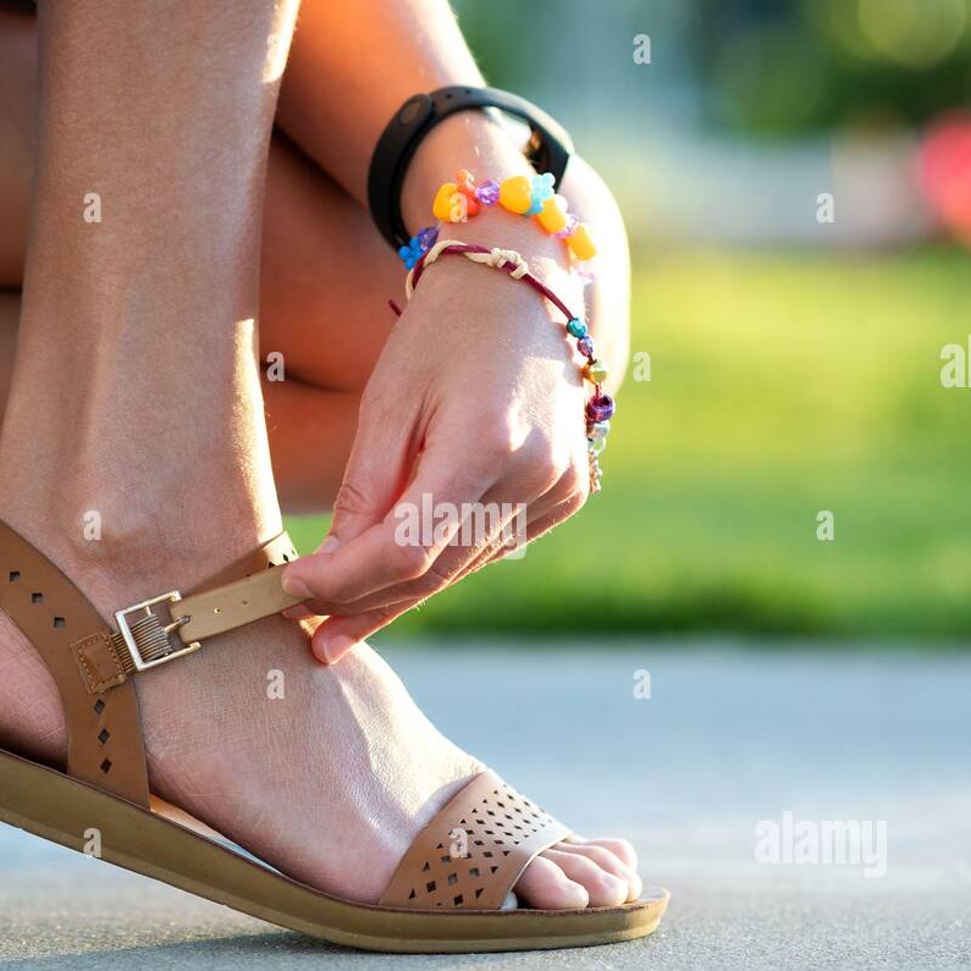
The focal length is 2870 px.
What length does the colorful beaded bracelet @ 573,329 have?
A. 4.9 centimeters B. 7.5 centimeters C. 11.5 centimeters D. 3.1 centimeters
B.
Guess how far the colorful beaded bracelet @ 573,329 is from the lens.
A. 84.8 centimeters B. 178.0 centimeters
A.
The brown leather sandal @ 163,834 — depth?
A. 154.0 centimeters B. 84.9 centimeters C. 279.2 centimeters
B.
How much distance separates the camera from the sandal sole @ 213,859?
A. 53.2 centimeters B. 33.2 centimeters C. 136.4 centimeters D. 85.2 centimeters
D.
